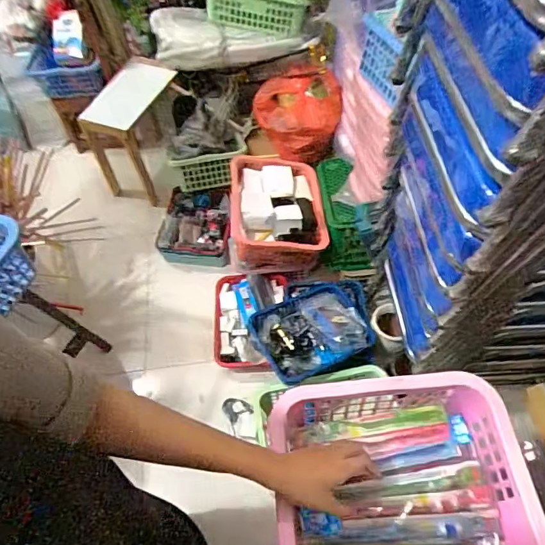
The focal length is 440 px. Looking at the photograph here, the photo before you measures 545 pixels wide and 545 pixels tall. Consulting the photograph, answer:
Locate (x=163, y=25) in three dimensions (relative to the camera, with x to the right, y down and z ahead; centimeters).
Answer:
(-42.1, -95.0, 170.7)

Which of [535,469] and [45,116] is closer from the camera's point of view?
[535,469]

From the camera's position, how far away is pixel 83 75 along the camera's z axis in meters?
1.791

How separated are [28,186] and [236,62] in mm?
925

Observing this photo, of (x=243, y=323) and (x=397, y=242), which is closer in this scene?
(x=397, y=242)

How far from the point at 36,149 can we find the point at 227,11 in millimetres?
1125

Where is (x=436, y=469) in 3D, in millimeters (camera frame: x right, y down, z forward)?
(225, 270, 607)

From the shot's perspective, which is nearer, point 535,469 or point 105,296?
point 535,469

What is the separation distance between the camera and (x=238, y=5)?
167.4 cm

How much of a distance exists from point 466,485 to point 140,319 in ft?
4.264

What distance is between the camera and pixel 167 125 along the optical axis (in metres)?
1.734

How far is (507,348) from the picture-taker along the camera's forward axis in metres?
0.908

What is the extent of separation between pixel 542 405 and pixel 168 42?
68.95 inches

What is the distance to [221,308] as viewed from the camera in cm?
158.1

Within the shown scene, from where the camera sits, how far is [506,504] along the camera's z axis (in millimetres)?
597

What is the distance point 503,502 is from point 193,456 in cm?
42.5

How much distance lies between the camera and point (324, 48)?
5.252 feet

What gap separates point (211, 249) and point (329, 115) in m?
0.680

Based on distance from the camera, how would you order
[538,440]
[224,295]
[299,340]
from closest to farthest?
[538,440]
[299,340]
[224,295]

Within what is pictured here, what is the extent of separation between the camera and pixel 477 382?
2.028 feet

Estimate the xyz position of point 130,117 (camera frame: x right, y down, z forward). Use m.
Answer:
(-0.554, -0.607, 1.729)

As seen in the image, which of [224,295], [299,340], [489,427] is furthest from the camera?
[224,295]

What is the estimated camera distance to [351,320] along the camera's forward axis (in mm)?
1409
